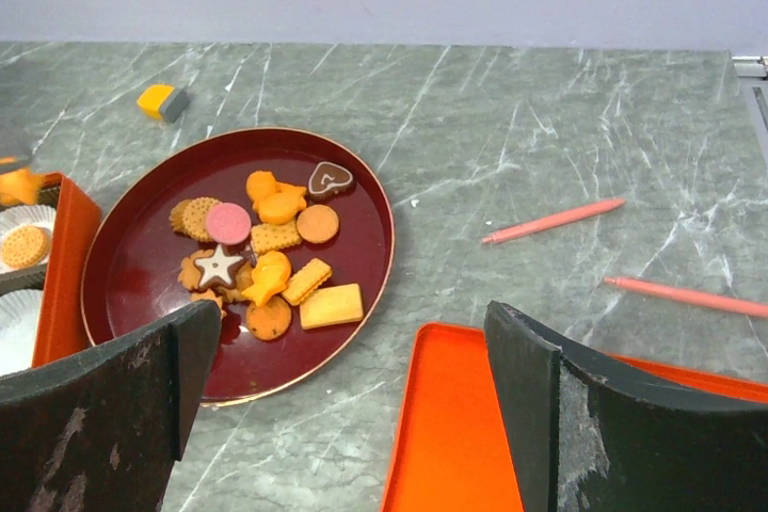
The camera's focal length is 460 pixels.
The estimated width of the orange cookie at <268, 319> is 1.6 in.
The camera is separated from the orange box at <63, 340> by 15.7 in.
